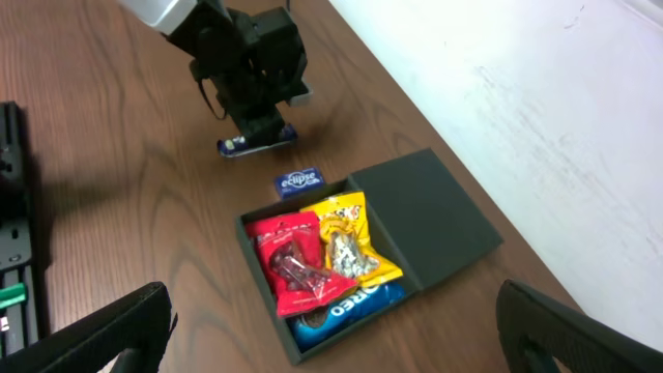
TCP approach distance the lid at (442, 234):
0.358 m
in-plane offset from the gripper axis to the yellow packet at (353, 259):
0.033 m to the right / 0.220 m down
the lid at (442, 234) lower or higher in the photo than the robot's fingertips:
higher
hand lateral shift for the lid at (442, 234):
0.169 m to the right
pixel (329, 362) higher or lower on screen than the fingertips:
lower
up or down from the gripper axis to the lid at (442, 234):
down
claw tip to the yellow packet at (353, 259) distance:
0.385 m
